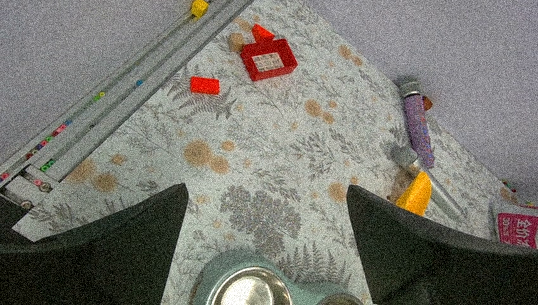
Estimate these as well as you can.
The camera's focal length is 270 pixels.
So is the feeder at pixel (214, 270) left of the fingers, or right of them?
left

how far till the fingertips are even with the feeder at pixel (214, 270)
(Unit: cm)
4.3 centimetres

